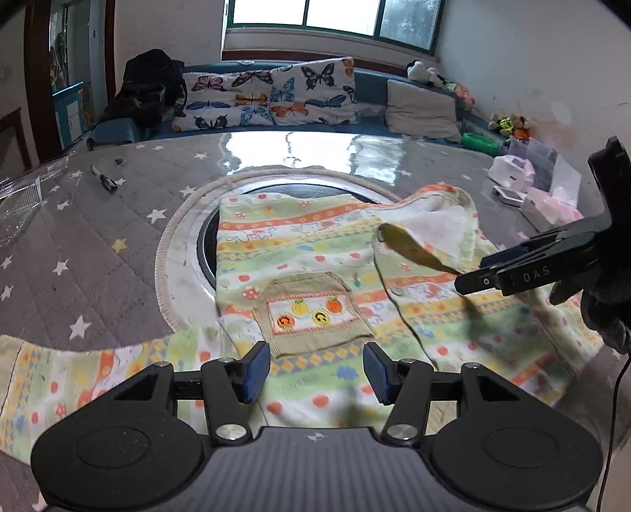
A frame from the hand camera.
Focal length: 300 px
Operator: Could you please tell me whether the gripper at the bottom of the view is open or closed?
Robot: Open
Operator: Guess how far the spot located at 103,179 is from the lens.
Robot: Approximately 0.34 metres.
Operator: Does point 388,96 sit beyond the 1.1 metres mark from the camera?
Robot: yes
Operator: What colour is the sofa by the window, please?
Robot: Blue
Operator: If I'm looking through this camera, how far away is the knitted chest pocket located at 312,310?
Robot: Close to 0.23 metres.
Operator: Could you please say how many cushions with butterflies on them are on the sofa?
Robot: Two
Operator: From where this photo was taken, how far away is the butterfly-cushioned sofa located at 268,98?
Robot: Around 1.58 metres.
